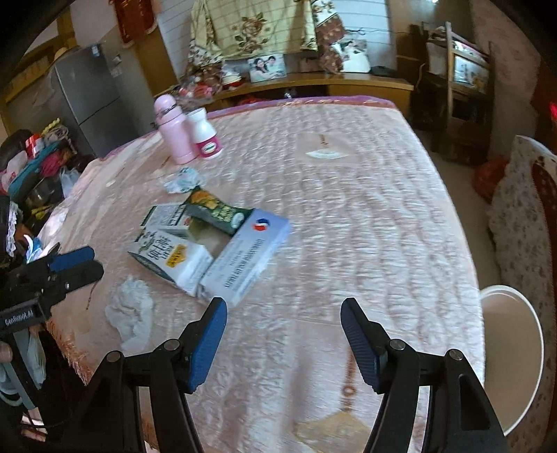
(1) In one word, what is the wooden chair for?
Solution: Sitting
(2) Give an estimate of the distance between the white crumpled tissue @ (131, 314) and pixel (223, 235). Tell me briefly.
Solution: Best guess: 15.3 centimeters.
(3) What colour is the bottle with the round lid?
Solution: The bottle with the round lid is pink.
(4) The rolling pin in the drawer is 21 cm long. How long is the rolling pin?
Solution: 21 cm
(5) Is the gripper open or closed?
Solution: The gripper is open.
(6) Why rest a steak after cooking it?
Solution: To keep it juicy
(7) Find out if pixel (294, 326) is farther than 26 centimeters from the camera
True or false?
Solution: False.
